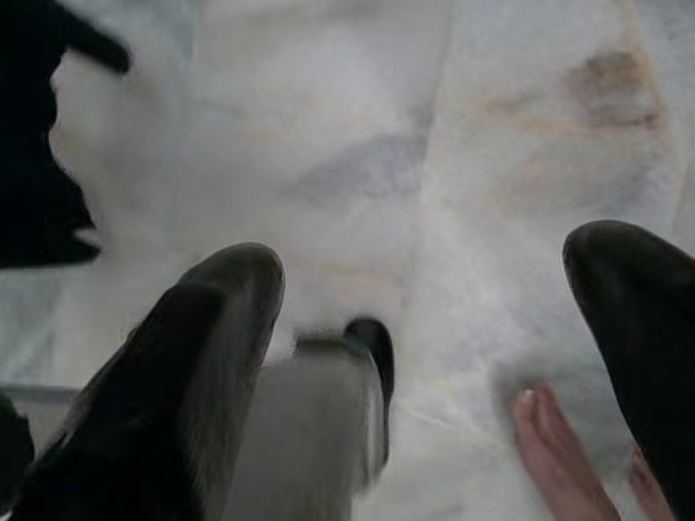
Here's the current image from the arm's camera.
Measured in 3D, the distance from the surface at (577, 266) to the surface at (525, 115) is 554 mm.
Depth-wise, of the surface at (577, 266) and the surface at (421, 349), the nearer is the surface at (577, 266).
From the viewpoint of this photo, the surface at (397, 70) is 602 mm away.
